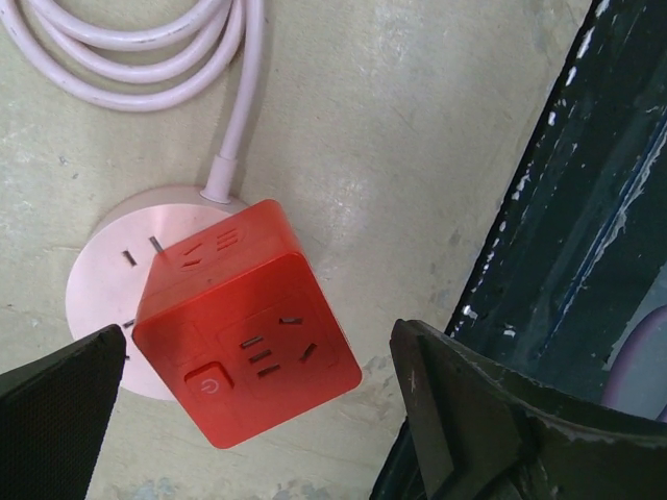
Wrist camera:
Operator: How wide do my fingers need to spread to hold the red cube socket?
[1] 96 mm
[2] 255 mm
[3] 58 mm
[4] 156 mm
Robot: [3] 58 mm
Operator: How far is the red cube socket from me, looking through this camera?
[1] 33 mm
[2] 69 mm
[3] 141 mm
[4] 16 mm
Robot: [3] 141 mm
